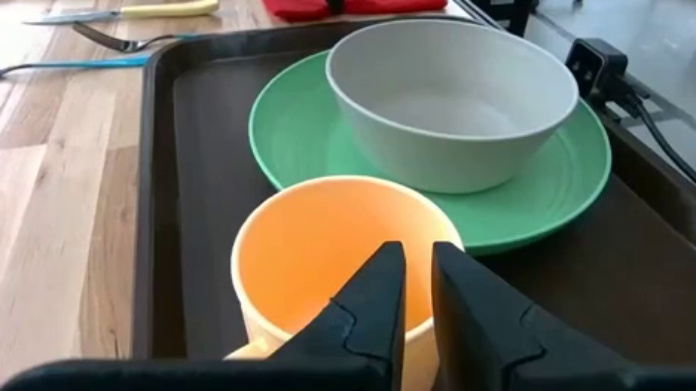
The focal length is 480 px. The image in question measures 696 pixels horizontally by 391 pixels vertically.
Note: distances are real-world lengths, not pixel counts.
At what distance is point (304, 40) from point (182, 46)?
123 mm

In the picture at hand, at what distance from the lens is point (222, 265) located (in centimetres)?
29.8

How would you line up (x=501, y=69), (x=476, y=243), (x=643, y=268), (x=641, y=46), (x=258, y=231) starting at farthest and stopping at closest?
(x=641, y=46) > (x=501, y=69) > (x=643, y=268) > (x=476, y=243) > (x=258, y=231)

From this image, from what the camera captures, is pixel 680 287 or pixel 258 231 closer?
pixel 258 231

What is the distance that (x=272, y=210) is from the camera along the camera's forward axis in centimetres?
20.1

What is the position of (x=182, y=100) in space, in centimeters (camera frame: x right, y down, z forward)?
(-14.8, -8.6, 44.1)

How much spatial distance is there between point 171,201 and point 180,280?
6.8 centimetres

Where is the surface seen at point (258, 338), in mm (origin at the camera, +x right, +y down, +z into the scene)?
(-31, 49, 170)

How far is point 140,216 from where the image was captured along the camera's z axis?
30.4cm

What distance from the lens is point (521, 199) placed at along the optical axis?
1.068ft

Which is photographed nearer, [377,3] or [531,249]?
[531,249]

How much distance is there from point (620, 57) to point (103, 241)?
0.427 meters

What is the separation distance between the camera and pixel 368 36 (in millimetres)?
373

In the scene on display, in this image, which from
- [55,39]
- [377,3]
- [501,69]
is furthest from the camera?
[377,3]

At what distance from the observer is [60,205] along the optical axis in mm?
339

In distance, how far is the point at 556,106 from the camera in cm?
32.5

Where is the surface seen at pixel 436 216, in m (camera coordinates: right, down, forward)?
(0.037, 0.009, 0.198)

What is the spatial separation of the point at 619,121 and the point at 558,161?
3.96 inches

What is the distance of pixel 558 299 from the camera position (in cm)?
27.5

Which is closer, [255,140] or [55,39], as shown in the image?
[255,140]

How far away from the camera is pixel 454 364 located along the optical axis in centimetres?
8.7

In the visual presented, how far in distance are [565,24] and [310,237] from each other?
10.548 feet

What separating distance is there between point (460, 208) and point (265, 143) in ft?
0.464
